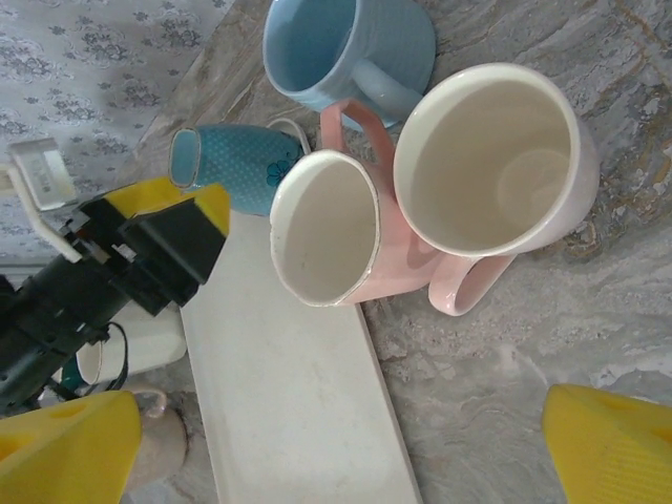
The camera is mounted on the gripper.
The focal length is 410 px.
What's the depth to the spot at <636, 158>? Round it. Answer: 22 centimeters
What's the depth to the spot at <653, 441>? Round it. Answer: 7 centimeters
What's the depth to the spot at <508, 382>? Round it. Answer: 26 centimeters
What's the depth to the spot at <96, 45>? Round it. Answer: 47 centimeters
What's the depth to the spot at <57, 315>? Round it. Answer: 26 centimeters
